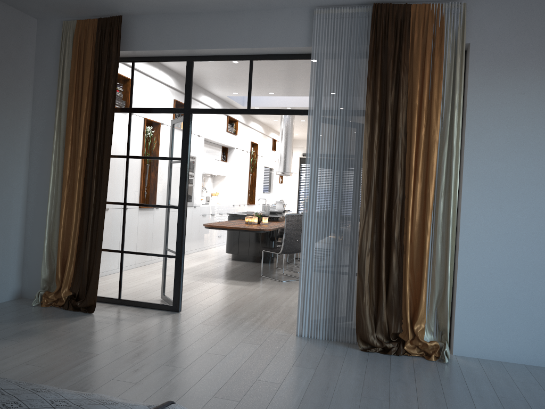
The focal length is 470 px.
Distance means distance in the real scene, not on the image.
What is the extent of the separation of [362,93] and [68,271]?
344 cm

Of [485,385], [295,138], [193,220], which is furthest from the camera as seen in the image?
[295,138]

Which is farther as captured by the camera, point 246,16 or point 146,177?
point 146,177

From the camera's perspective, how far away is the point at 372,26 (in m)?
4.18

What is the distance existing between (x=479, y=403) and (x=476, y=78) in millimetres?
2591

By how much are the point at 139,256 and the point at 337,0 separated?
3262 mm

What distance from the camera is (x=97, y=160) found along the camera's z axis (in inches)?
191

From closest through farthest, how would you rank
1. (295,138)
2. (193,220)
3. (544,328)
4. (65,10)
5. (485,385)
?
(485,385)
(544,328)
(65,10)
(193,220)
(295,138)

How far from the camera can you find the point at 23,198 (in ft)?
17.0

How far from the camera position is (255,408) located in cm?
286

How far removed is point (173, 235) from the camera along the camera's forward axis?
16.4 feet

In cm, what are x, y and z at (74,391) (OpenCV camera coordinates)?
(-82, 83, 196)

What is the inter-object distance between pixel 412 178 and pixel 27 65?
4200 mm

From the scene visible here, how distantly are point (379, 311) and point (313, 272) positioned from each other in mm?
680

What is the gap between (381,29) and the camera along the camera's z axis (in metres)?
4.15

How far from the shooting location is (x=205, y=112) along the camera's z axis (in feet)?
16.1

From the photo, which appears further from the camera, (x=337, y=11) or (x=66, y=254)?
(x=66, y=254)

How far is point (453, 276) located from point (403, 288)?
551 millimetres

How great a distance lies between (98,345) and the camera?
3.80 m

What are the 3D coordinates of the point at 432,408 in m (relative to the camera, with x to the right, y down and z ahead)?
(1.01, 1.37, 2.99)

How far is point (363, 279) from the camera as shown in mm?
4056

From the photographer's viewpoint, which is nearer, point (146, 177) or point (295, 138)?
point (146, 177)

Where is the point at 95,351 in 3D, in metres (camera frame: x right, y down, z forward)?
(-1.38, 1.24, 3.68)
